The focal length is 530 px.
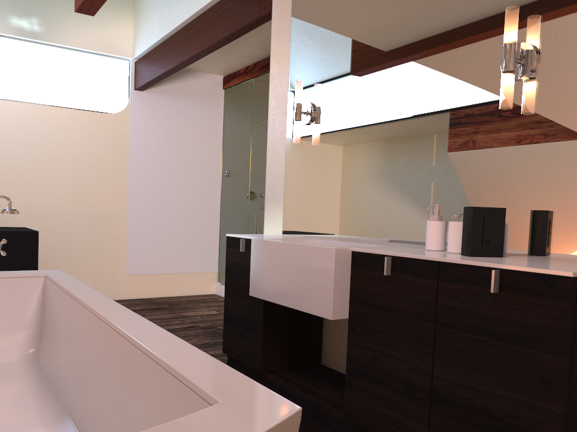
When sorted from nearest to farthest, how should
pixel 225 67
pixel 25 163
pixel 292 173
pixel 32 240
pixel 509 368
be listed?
pixel 509 368, pixel 292 173, pixel 32 240, pixel 25 163, pixel 225 67

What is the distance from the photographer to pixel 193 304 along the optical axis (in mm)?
5352

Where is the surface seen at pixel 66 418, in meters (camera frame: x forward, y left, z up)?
(1.66, 0.72, -0.65)

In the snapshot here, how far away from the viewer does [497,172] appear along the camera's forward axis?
73.4 inches

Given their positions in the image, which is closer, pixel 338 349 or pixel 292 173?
pixel 338 349

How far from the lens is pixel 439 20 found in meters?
2.14

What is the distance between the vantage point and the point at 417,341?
1.67m

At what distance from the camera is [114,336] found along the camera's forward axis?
4.58 ft

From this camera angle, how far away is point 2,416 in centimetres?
166

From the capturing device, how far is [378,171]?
2.37m

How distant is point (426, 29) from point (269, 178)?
1319 millimetres

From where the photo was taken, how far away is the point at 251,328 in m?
2.57

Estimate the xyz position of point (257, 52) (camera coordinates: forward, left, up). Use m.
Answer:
(5.21, 0.30, 1.59)

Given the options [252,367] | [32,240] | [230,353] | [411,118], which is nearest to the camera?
[411,118]

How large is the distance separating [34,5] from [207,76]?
1813mm

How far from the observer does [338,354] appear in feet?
8.51

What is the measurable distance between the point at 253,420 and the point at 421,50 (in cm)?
184

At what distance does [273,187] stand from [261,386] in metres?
2.26

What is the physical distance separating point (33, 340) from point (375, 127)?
1.81m

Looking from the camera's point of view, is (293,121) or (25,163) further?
(25,163)

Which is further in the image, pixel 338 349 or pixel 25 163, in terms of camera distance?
pixel 25 163

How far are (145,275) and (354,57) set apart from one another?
152 inches

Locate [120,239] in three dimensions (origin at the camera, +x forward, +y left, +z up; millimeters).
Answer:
(5484, 1753, -243)
